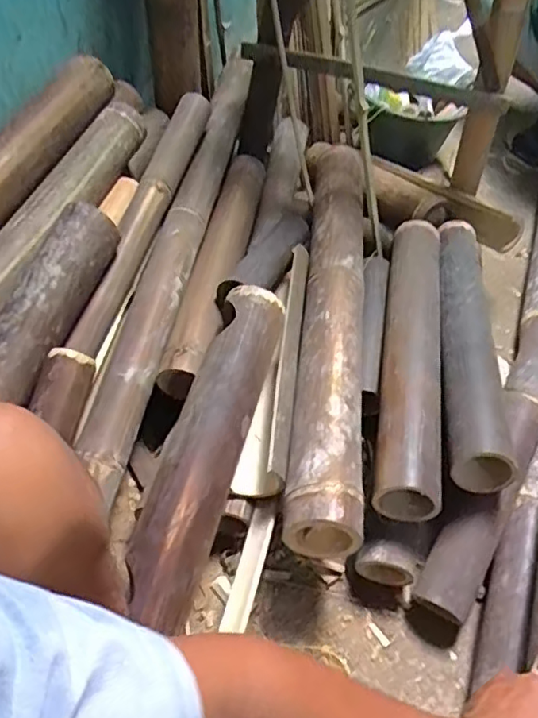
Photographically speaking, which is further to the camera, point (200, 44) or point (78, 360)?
point (200, 44)

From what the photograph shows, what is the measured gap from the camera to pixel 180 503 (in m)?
0.585

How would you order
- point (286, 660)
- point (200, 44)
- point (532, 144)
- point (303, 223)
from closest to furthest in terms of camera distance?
1. point (286, 660)
2. point (303, 223)
3. point (200, 44)
4. point (532, 144)

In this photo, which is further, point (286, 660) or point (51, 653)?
point (286, 660)

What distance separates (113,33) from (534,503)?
3.464ft

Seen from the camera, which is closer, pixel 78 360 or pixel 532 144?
pixel 78 360

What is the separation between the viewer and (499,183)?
129.6 cm

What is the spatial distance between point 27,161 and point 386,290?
1.796 ft

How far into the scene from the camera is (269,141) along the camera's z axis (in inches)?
42.97

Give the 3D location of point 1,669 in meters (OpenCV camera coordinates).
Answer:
(-0.083, 0.097, 0.178)

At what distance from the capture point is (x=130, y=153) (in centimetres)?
90.8

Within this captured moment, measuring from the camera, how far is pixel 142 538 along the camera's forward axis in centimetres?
57.9

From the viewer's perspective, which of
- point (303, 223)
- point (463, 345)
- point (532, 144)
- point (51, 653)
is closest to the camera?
point (51, 653)

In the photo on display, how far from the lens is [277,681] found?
31.3 cm

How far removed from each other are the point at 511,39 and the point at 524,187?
54.4 centimetres

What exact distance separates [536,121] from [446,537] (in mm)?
1038

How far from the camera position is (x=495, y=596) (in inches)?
25.55

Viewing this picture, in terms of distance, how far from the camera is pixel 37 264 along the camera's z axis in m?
0.689

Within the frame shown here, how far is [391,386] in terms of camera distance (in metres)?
0.735

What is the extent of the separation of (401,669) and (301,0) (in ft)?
3.034

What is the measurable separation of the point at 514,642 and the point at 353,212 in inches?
24.97

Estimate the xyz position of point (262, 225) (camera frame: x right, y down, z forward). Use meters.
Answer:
(-0.011, -0.226, 0.967)

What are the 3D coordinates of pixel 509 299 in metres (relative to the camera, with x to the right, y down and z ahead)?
(0.431, -0.107, 1.027)
